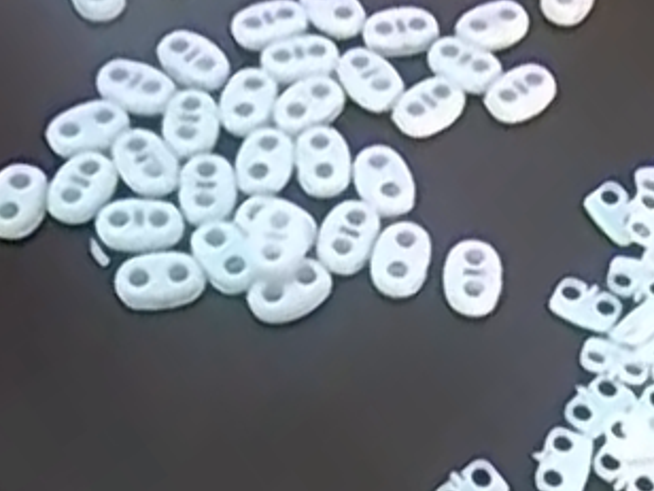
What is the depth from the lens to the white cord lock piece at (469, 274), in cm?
36.1
